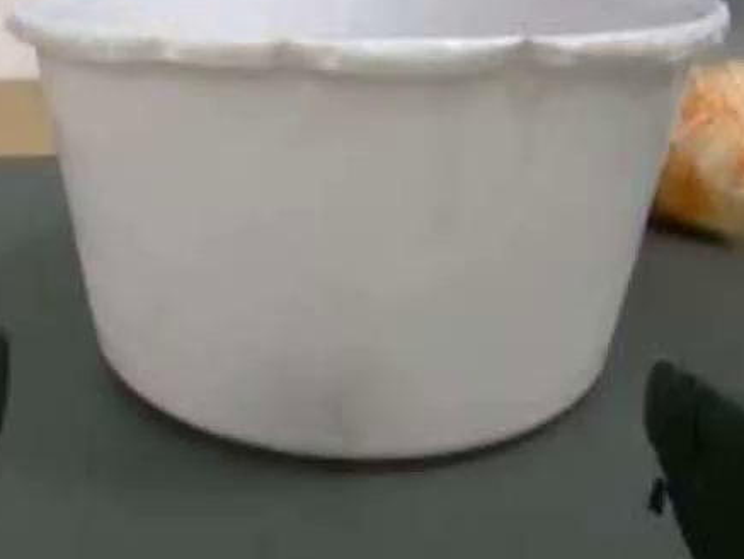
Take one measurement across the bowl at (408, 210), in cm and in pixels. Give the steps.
Real size: about 17.5 cm
Edge pixels: (68, 210), (647, 210)
Size in pixels = 647 - 68 = 579 px
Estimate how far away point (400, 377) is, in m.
0.232
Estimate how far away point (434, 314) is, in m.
0.225
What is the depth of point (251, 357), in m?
0.233
